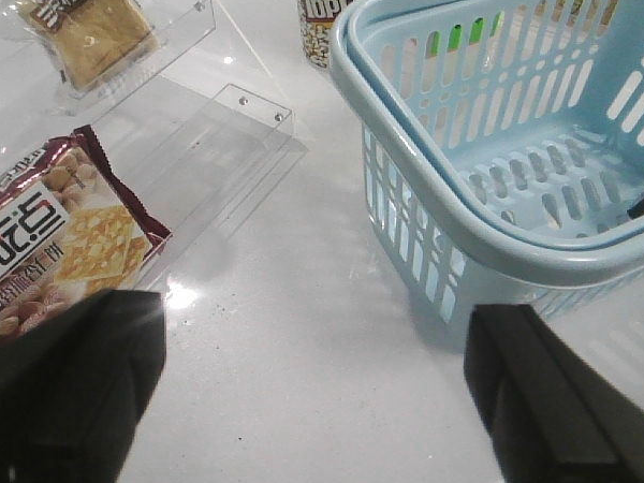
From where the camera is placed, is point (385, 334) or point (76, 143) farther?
point (385, 334)

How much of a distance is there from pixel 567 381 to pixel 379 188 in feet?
1.043

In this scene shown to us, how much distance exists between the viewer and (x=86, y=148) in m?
0.362

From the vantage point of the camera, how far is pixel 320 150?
0.519m

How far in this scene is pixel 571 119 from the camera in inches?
20.23

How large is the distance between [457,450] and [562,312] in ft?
0.441

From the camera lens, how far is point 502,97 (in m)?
0.452

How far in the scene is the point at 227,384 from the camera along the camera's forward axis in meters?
0.391

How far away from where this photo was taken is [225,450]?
14.43 inches

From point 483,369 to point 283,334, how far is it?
1.058ft

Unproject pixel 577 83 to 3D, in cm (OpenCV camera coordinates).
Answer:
(24.0, -14.8, 48.8)

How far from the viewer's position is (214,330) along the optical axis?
41.5 cm

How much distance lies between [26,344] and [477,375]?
78 mm

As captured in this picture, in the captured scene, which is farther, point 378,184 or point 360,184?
point 360,184

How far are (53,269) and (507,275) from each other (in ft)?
0.951

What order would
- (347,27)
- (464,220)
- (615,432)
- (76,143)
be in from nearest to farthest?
1. (615,432)
2. (464,220)
3. (347,27)
4. (76,143)

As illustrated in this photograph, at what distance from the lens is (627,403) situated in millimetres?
77

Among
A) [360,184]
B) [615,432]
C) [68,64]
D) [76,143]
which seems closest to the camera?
[615,432]

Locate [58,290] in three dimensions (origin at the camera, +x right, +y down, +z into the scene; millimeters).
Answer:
(-180, 33, 367)

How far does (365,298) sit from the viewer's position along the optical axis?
426 mm

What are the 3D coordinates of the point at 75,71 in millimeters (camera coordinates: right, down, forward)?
(-181, -125, 384)

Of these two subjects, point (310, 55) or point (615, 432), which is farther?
point (310, 55)

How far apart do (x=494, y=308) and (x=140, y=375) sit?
67 mm
